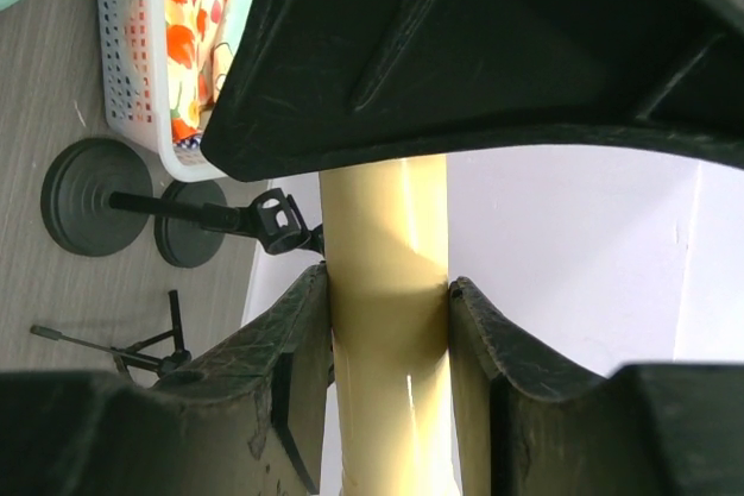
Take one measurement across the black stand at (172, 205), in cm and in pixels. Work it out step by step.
True size ~ 22.4 cm
Opposite edges: (43, 190), (303, 222)
Size in the image = sqrt((303 - 43)**2 + (222 - 190)**2) = 262 px
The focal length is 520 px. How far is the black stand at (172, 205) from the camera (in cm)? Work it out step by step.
Distance = focal length * true size / size in the image = 520 * 22.4 / 262 = 44.5 cm
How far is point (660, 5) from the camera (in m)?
0.077
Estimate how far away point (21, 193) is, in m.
0.417
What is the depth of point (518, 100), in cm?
9.1
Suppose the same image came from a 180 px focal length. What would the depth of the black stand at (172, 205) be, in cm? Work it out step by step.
Distance = focal length * true size / size in the image = 180 * 22.4 / 262 = 15.4 cm
